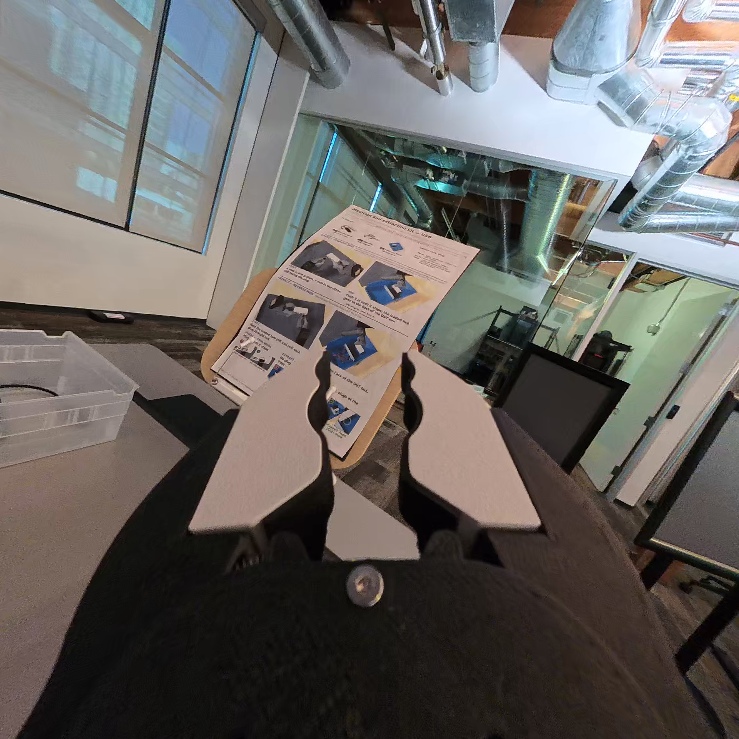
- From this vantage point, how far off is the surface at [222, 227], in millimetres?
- 3266 millimetres
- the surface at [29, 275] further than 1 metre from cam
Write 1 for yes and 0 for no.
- 1
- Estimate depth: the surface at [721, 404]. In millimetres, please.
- 523 millimetres
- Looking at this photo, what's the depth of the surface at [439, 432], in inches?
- 3.4 inches
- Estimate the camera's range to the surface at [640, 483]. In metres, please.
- 3.252 metres
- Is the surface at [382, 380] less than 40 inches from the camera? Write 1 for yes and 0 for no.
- 1
